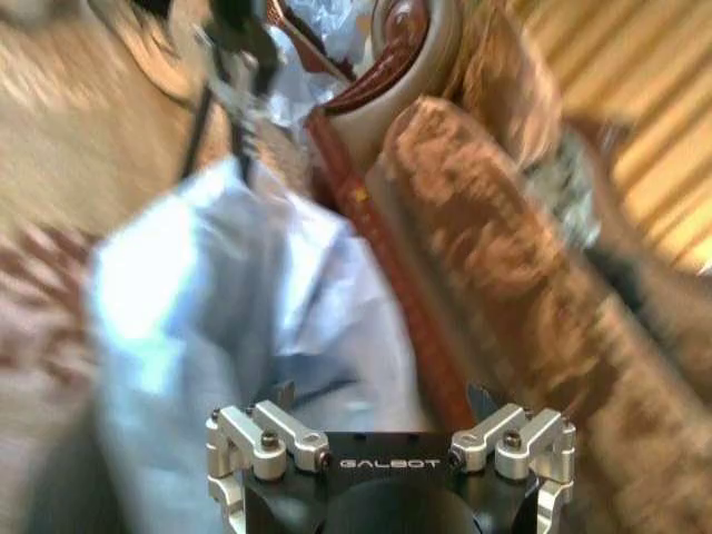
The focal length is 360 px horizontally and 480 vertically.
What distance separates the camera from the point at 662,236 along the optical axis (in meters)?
1.78

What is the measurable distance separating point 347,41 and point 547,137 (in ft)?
2.83

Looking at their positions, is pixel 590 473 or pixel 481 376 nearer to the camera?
pixel 590 473

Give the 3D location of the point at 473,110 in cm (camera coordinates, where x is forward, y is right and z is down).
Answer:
(92.7, 29.2, -31.5)

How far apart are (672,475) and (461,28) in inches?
33.33

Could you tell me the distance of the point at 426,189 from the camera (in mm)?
831

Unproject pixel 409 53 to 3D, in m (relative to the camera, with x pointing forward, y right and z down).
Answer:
(0.981, 0.137, -0.449)

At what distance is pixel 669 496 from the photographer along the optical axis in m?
0.56

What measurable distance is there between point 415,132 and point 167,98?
598 millimetres

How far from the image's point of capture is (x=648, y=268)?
4.425 ft

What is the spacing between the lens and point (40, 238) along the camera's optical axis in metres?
0.47

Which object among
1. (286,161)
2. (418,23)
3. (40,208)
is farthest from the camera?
(286,161)

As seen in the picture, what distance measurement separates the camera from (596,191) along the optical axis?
1456 millimetres

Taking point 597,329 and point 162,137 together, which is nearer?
point 597,329

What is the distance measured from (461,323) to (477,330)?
0.09 m

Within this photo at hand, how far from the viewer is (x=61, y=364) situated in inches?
16.27

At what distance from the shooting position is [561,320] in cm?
66.9
